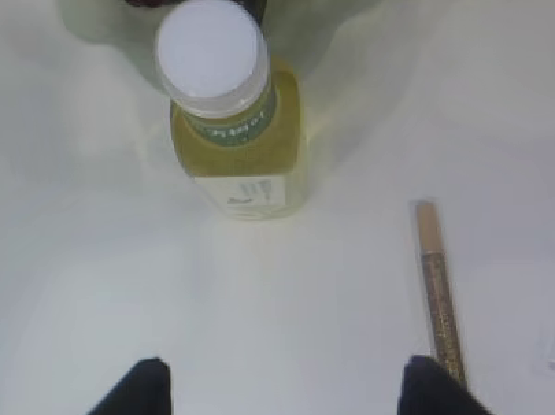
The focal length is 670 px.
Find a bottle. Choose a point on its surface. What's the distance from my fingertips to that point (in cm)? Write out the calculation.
Where the fingertips would meet: at (284, 403), depth: about 12.0 cm
Bottle: at (236, 104), depth: about 24.9 cm
Ahead = object depth - fingertip depth = 24.9 - 12.0 = 12.9 cm
Right of the fingertips: about -1.5 cm
Down from the fingertips: about -7.7 cm
Total distance = sqrt(ahead^2 + right^2 + down^2) = sqrt(12.9^2 + (-1.5)^2 + (-7.7)^2) = 15.1 cm
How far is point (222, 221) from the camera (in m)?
0.43
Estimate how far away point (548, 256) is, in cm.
41.5
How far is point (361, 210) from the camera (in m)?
0.43
